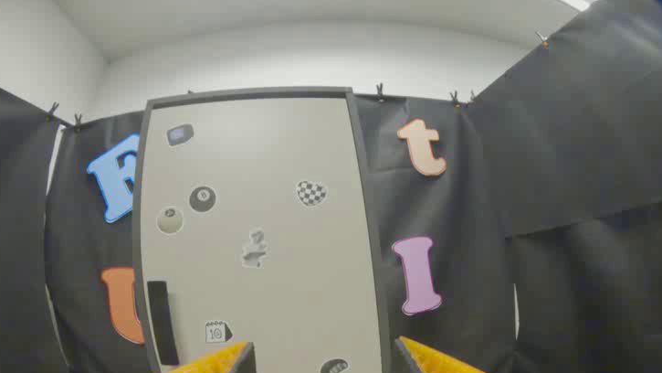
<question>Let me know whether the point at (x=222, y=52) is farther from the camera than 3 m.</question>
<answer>No</answer>
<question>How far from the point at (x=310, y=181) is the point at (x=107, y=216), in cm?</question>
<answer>About 104.8 cm</answer>
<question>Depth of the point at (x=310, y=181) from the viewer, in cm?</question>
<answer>About 45.1 cm</answer>
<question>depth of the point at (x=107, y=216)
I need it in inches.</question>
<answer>About 38.1 in</answer>
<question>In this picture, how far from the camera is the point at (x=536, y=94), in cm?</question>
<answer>About 92.5 cm</answer>
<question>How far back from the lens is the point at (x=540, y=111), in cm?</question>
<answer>About 92.2 cm</answer>
